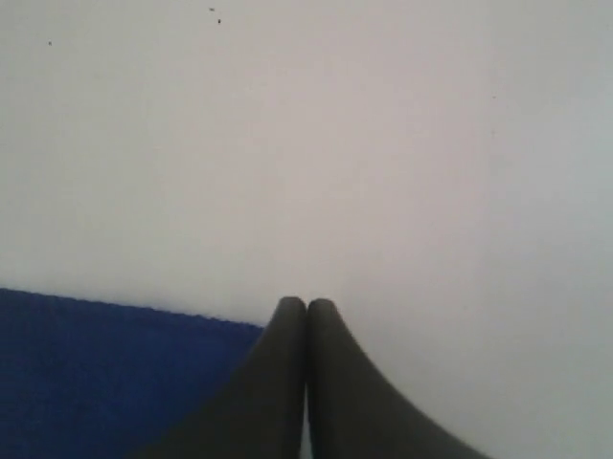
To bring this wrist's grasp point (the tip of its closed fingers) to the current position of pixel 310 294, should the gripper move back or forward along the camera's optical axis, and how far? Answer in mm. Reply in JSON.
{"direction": "forward", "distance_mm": 28}

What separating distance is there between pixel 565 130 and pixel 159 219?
143 millimetres

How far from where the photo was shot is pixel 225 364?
0.432 ft

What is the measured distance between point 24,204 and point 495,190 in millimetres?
157

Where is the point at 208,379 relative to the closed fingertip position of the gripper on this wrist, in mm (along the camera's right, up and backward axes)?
(-26, -15, -10)

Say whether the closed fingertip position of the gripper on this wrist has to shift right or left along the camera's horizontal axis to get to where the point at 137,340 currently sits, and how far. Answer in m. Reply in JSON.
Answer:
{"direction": "left", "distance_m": 0.047}

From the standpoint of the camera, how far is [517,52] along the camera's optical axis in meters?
0.178

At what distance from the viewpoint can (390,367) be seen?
141 millimetres

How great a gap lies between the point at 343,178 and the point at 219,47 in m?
0.070

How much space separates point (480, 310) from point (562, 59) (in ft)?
0.330

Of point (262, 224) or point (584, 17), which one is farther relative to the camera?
point (584, 17)

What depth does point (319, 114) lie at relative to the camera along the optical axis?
0.169 metres

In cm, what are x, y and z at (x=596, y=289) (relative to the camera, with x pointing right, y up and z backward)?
(9.1, -2.5, -14.9)

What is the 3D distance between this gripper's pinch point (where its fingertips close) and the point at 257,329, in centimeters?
2.4

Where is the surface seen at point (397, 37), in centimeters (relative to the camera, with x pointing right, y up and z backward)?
(3.5, 6.5, -18.0)

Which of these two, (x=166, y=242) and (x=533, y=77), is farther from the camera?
(x=533, y=77)

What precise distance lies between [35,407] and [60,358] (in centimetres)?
1.4

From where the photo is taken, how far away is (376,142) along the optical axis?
16.5 centimetres

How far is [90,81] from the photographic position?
0.566ft

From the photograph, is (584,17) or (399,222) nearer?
(399,222)

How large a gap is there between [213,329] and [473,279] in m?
0.082

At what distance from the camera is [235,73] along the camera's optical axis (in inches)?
6.86

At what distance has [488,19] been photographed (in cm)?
18.2

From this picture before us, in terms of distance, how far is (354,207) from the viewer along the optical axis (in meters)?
0.157

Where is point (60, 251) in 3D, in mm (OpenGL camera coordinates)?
(-78, -13, -152)
